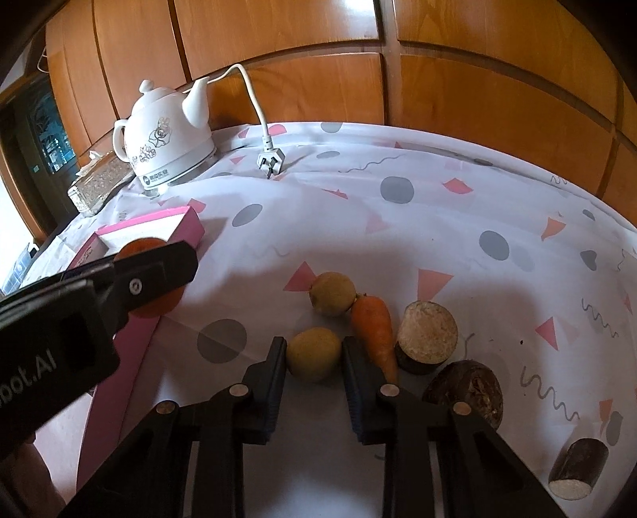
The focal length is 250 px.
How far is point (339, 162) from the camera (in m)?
0.267
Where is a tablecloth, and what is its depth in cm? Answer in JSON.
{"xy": [438, 223], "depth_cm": 18.0}
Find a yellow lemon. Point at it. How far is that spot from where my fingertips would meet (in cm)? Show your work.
Where the fingertips would meet: at (314, 345), depth ≈ 12.9 cm
Yellow lemon: at (313, 354), depth ≈ 10.4 cm
Forward = object depth − fingertip depth = 10.4 − 12.9 = -2.5 cm
Right of the fingertips ≈ -0.1 cm
Down from the fingertips ≈ -0.3 cm
Total distance = √(forward² + right² + down²) = √((-2.5)² + (-0.1)² + (-0.3)²) = 2.5 cm
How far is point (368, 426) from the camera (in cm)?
6.3
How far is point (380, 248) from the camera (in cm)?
17.1
